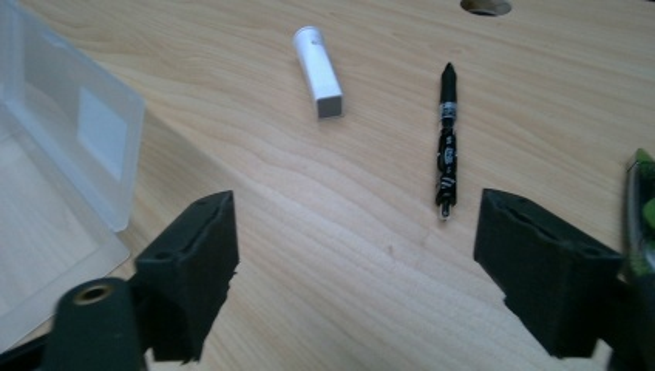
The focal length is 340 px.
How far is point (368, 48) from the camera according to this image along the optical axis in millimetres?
297

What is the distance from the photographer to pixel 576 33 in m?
0.296

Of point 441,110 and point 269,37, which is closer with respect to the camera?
point 441,110

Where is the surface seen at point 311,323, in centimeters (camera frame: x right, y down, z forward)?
(-0.7, 6.4, 15.4)

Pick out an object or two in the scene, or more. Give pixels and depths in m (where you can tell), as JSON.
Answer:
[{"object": "box lid", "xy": [62, 155]}, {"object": "white cap-like tube", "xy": [319, 71], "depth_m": 0.242}, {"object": "black pen", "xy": [447, 146], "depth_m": 0.207}]

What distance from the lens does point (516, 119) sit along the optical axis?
230mm

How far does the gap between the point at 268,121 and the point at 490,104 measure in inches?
6.36

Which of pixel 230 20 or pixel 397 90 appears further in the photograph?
pixel 230 20

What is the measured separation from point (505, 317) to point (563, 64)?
224 millimetres

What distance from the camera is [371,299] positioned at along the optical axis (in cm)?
15.9

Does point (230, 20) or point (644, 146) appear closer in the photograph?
point (644, 146)

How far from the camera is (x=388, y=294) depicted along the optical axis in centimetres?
16.0

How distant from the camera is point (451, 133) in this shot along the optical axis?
213 millimetres

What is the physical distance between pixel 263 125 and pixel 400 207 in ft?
0.376

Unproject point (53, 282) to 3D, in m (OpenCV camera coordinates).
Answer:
(-0.143, 0.051, 0.174)

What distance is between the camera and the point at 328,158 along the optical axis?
0.217 m

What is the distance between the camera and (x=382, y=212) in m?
0.189

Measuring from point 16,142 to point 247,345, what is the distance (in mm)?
236
